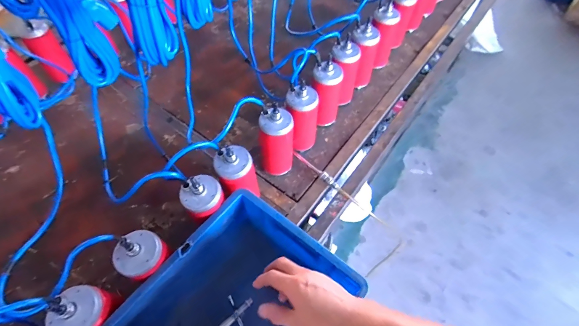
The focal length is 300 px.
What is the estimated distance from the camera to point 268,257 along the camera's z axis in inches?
24.15

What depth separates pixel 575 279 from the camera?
1.341m

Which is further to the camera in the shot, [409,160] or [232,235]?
[409,160]

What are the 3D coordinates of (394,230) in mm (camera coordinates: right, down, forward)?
(531, 340, 1498)

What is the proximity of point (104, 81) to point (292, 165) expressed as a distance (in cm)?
44.4

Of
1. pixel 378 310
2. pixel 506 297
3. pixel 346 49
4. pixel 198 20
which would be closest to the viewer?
pixel 378 310

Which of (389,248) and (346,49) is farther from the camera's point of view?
(389,248)

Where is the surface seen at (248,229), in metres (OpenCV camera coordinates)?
(-0.085, 0.139, 0.617)

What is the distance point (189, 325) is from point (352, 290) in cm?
29.5

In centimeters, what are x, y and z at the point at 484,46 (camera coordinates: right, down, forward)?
(144.9, -85.9, 219.5)

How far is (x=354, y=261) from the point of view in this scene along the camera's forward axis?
1380 mm

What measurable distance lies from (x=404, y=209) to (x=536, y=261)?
0.617 meters

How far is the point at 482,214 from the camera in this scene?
1506 mm

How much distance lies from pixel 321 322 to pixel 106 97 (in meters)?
0.880

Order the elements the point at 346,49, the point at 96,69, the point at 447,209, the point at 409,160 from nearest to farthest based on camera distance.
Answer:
the point at 96,69 < the point at 346,49 < the point at 447,209 < the point at 409,160

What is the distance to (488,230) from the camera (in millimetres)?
1480

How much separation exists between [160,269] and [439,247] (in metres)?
1.371

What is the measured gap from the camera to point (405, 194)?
5.153ft

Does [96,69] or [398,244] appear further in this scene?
[398,244]

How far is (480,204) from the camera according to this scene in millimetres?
1529

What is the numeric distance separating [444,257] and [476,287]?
6.70 inches

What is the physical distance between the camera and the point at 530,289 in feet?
4.307

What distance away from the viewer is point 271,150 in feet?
2.287
